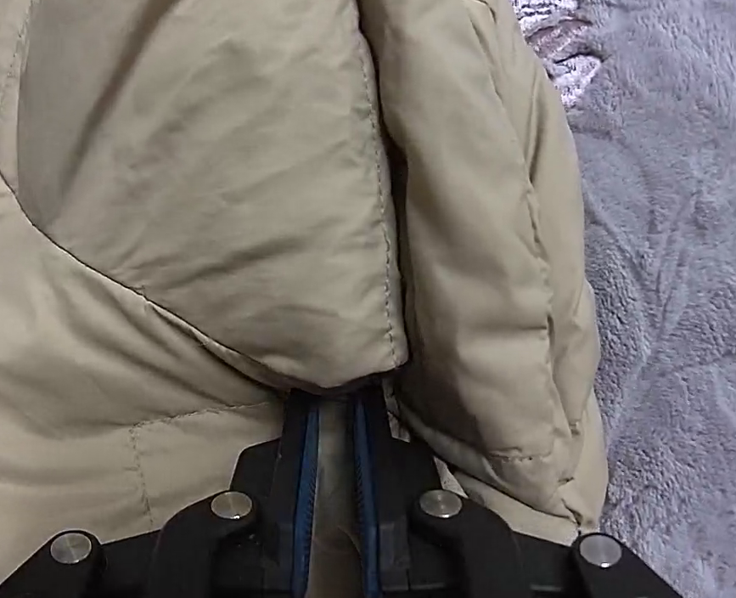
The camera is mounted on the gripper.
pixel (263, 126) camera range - 90 mm
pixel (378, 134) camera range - 92 mm
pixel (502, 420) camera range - 86 mm
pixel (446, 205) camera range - 85 mm
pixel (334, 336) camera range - 93 mm
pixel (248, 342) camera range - 101 mm
